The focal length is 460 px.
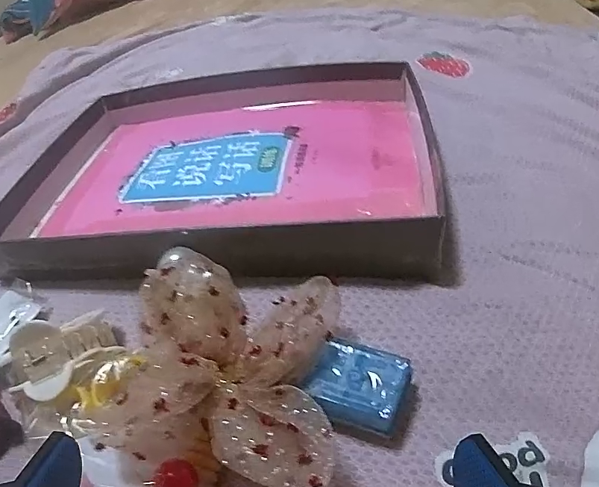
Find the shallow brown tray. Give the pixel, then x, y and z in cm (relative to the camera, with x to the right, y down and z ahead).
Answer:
[271, 253], at (-1.4, 0.5, 23.7)

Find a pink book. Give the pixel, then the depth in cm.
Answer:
(271,171), 32.4 cm

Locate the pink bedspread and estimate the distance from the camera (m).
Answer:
(570, 284), 0.217 m

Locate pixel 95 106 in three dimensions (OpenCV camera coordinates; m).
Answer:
(-0.201, -0.145, 0.417)

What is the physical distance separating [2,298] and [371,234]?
9.05 inches

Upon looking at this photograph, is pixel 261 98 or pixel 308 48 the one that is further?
pixel 308 48

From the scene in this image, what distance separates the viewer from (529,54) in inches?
18.33

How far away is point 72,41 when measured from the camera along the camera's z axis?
3.104 ft

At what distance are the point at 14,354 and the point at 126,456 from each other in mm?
103

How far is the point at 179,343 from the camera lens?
0.169m

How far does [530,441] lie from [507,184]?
17.8 centimetres

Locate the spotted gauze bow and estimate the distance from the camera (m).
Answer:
(241, 373), 0.172 m

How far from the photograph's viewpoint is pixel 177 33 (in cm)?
64.7

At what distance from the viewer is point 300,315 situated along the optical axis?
187mm

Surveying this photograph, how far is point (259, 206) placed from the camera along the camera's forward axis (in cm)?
29.8

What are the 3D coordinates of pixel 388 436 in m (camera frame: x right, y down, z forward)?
(0.037, 0.077, 0.172)

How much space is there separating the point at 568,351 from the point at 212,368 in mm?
164

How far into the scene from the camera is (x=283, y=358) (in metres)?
0.171

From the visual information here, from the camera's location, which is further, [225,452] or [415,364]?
[415,364]

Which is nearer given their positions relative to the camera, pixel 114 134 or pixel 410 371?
pixel 410 371

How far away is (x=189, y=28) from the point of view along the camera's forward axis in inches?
25.78

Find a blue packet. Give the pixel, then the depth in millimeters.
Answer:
[358, 384], 176 millimeters
